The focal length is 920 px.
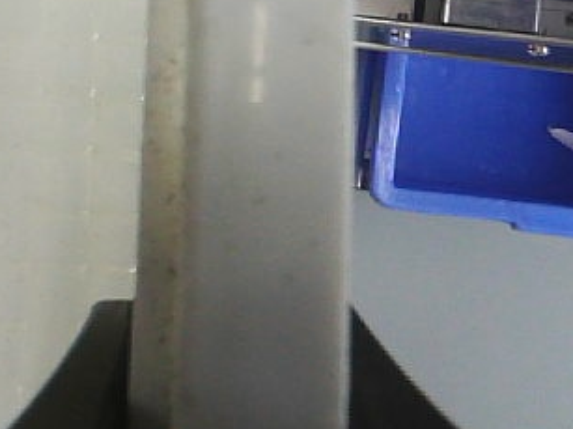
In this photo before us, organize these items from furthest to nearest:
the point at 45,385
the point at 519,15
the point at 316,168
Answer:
the point at 519,15 → the point at 45,385 → the point at 316,168

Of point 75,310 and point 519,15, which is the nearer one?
point 75,310

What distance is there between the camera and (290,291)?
8.0cm

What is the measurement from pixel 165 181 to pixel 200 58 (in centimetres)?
1.2

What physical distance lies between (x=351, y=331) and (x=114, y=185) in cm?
19.9

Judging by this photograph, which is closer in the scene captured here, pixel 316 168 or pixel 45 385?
pixel 316 168

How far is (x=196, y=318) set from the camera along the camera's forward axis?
0.079 m

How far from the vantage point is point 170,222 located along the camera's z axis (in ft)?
0.268

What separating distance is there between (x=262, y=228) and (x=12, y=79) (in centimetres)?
24.1

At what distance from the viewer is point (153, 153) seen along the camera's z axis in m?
0.088

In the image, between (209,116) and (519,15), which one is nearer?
(209,116)

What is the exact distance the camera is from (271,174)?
0.081 meters

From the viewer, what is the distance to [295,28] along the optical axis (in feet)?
0.267

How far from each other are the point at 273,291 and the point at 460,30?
28.8 cm

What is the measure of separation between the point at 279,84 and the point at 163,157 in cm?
1.3

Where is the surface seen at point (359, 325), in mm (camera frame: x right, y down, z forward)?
(9, 14, 119)

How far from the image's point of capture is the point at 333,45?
8.1 cm

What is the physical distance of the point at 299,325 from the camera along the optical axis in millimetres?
81

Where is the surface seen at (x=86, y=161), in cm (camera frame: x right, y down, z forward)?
(-6.6, -1.7, 30.3)

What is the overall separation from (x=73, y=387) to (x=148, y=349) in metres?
0.015

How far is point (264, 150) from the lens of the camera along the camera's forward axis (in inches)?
3.19

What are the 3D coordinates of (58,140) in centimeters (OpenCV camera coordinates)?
(-7.5, -2.4, 30.1)

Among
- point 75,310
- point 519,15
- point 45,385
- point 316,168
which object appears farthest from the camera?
point 519,15
